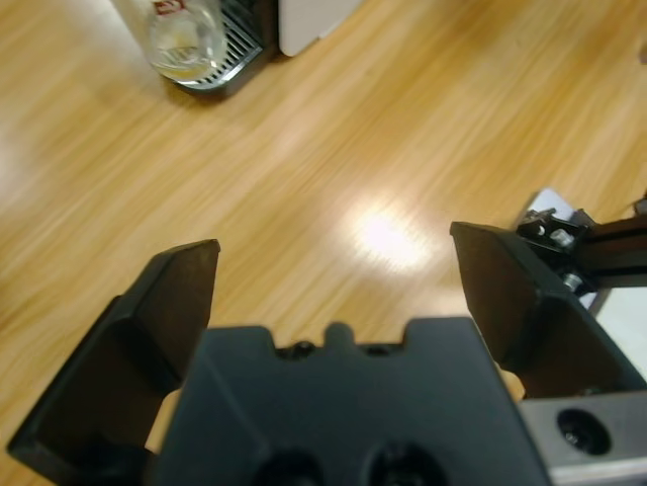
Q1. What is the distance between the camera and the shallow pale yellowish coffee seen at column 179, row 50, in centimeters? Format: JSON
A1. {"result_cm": 21.2}

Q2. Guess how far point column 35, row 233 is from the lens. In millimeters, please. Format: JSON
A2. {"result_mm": 237}

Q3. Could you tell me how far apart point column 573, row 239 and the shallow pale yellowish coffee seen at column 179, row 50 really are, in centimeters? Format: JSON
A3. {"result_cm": 35.3}

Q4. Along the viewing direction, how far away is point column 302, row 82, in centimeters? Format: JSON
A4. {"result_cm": 28.8}

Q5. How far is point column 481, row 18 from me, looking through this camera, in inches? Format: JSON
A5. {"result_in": 12.9}

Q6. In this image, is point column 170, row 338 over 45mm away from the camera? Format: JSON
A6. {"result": true}

